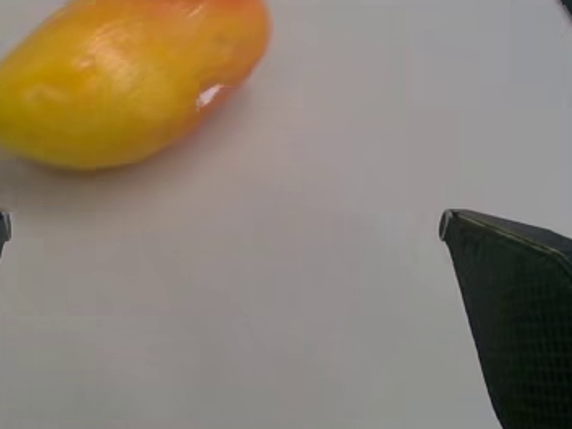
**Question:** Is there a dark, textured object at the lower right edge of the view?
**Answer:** Yes, a dark, textured object is at the lower right edge.

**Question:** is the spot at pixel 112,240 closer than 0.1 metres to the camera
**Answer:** no

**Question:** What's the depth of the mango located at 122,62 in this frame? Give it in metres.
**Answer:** 0.188 metres

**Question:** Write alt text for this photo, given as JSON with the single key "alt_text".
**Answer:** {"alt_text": "A shiny yellow and orange mango-like fruit on a pale surface, with a dark textured gripper finger at the right edge."}

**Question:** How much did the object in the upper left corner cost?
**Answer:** Can't tell from the photo.

